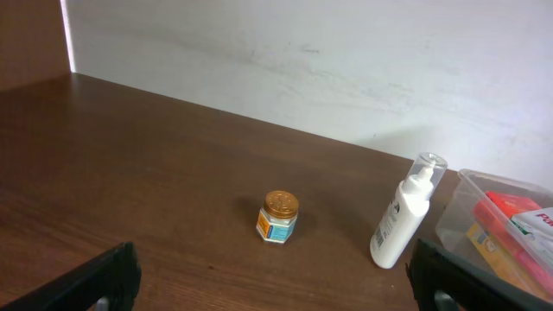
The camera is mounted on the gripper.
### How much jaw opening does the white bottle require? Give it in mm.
To grasp the white bottle, the gripper must open about 36 mm.

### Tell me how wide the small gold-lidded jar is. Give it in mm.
Side to side, the width of the small gold-lidded jar is about 40 mm.

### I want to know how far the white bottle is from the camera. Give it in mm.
The camera depth at the white bottle is 290 mm.

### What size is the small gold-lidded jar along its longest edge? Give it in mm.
End to end, the small gold-lidded jar spans about 60 mm.

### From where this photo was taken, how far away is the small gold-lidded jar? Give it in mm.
The image puts the small gold-lidded jar at a depth of 312 mm.

